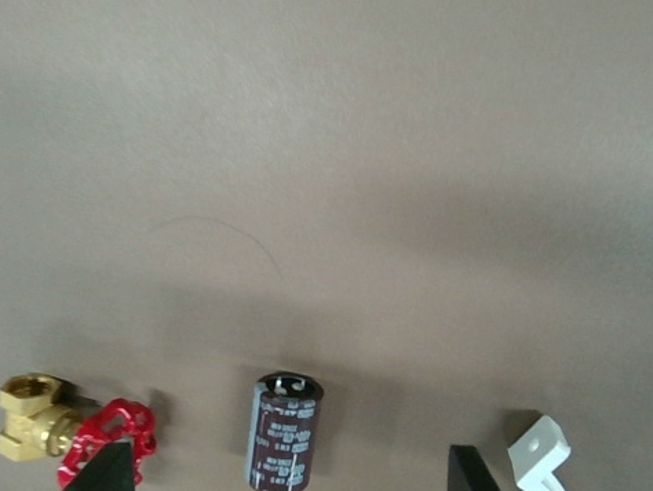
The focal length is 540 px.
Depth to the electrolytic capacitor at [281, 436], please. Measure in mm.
219 millimetres

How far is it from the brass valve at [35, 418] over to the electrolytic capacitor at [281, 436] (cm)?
11.8 centimetres

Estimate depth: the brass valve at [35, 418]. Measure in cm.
24.0 centimetres

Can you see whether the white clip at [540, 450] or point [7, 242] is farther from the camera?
point [7, 242]

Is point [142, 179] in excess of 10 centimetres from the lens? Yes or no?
yes

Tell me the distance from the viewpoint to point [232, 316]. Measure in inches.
9.6 inches

